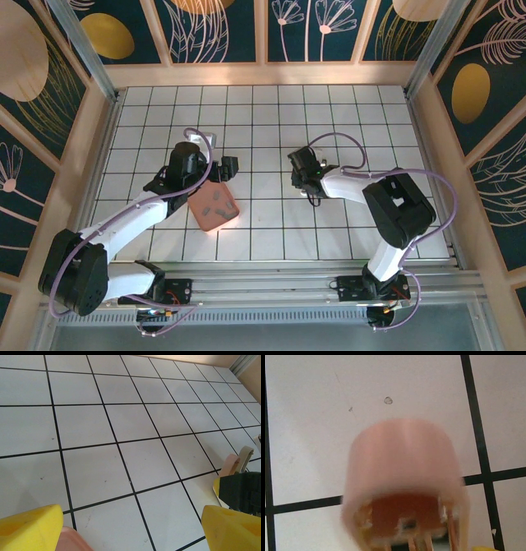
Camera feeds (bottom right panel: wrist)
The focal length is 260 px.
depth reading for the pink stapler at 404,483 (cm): 5
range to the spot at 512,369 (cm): 11
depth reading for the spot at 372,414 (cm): 12
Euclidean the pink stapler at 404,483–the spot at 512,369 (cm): 9
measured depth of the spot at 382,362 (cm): 12
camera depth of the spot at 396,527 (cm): 6
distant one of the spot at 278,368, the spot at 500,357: spot at 278,368
